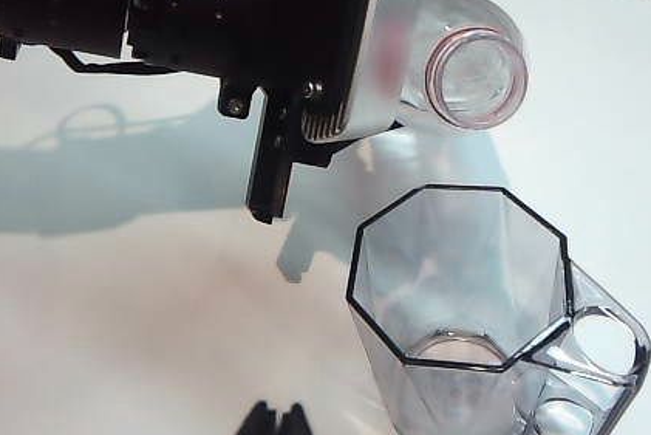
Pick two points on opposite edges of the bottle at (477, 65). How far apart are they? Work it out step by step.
True span ≈ 4.3 cm
Edges: (410, 54), (525, 74)
Span in pixels = √((525 − 410)² + (74 − 54)²) = 117 px
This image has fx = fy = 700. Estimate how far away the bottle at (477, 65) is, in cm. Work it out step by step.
Depth = focal length × true span / span in pixels = 700 × 4.3 / 117 = 25.7 cm
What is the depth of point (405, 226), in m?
0.30
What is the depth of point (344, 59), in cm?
22.4
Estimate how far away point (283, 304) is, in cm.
37.2
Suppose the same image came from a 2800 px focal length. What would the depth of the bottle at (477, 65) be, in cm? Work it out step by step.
Depth = focal length × true span / span in pixels = 2800 × 4.3 / 117 = 102.9 cm
